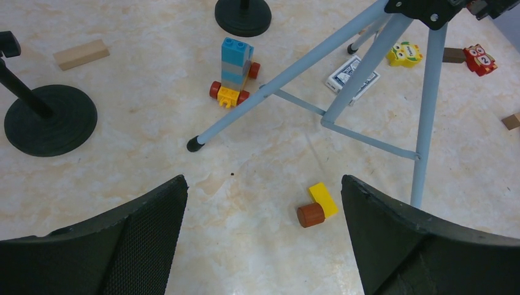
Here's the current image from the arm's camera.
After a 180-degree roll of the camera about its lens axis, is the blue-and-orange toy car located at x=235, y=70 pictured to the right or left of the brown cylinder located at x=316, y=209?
right
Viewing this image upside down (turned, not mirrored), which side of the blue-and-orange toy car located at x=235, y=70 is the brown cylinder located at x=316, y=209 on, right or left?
left
